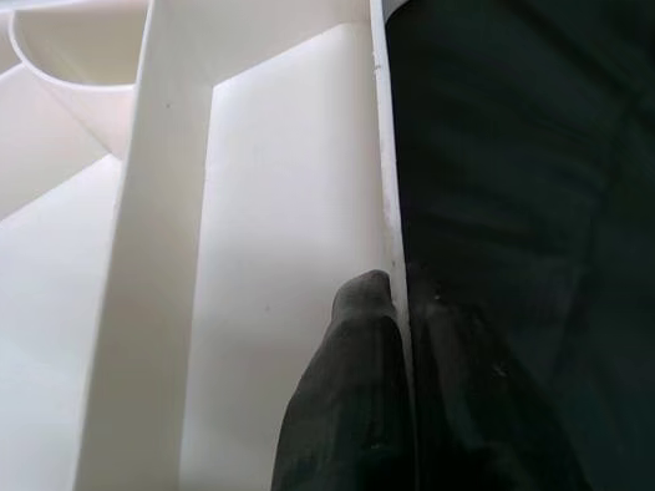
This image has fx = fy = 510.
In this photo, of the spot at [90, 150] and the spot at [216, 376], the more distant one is the spot at [90, 150].
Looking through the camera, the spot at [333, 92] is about 173 millimetres away.
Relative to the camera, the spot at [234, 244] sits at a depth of 153 millimetres.
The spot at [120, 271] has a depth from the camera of 126 millimetres.
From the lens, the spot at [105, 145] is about 181 millimetres away.
